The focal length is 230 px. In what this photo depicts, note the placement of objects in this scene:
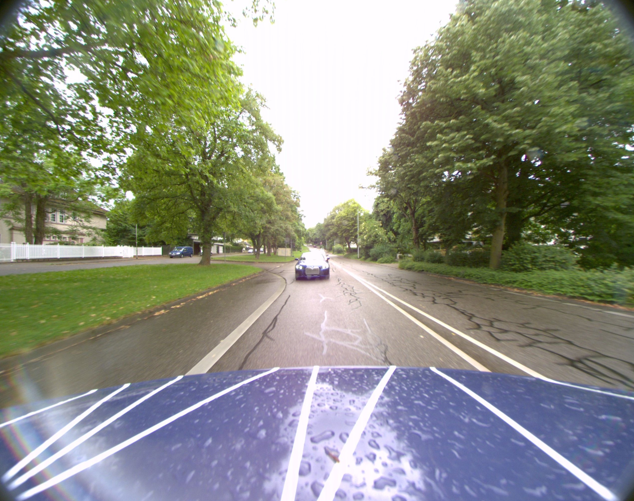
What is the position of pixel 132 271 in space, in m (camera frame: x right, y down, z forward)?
(-10.55, 1.20, 12.94)

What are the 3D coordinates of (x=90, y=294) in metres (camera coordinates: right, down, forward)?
(-7.22, 1.40, 7.22)

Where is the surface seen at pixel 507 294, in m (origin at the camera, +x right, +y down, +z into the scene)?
(7.46, 1.71, 8.89)

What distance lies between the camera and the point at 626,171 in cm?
1078

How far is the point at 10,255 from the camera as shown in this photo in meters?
18.1

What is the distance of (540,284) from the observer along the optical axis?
832cm

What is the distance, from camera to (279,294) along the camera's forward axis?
868 cm

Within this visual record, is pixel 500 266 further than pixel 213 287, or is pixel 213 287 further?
pixel 500 266

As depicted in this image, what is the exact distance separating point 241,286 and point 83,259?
2437 centimetres

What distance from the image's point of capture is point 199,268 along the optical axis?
610 inches

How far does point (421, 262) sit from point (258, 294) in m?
14.0

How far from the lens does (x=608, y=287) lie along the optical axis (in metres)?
6.88

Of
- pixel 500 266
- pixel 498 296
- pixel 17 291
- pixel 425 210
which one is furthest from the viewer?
pixel 425 210

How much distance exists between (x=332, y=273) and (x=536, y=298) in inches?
394

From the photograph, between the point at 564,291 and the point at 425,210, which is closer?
the point at 564,291

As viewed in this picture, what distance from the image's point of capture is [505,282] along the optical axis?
9557 millimetres

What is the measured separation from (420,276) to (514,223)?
26.1ft

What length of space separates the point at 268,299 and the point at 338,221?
3565cm

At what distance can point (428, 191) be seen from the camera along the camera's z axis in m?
9.34

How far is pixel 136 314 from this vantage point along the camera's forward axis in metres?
5.77

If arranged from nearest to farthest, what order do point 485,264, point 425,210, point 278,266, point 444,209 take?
point 485,264
point 444,209
point 278,266
point 425,210

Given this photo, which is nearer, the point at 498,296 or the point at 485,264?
the point at 498,296

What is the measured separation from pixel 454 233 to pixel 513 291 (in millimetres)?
8330
